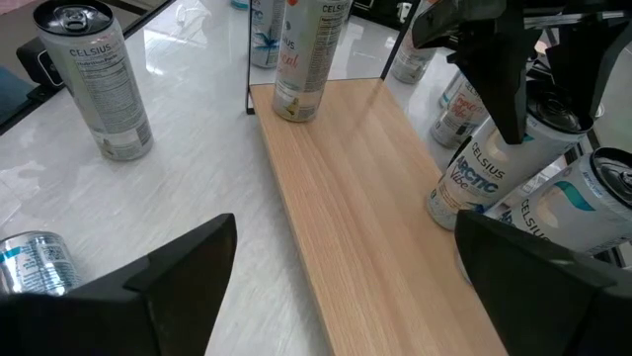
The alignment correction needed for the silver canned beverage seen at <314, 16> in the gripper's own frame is 0.01 m left and 0.09 m up.
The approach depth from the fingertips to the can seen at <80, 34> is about 0.17 m.
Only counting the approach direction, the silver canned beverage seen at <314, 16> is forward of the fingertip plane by 0.21 m.
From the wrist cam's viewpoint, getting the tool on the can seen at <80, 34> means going up.
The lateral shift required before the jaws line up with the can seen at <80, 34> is 0.19 m left.
